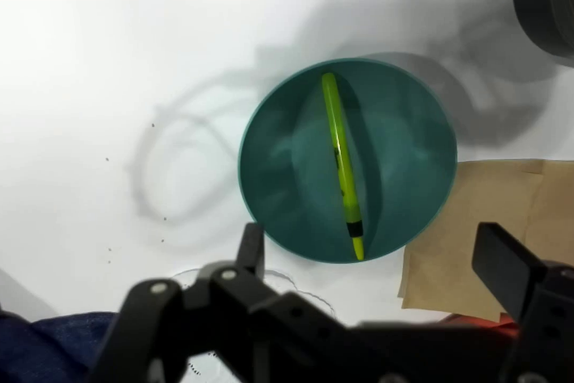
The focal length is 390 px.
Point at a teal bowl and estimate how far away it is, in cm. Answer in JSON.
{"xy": [399, 131], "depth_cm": 35.6}
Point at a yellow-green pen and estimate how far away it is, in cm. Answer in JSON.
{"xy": [330, 91], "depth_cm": 32.0}
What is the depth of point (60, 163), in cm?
35.6
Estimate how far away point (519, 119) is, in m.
0.364
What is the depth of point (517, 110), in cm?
36.0
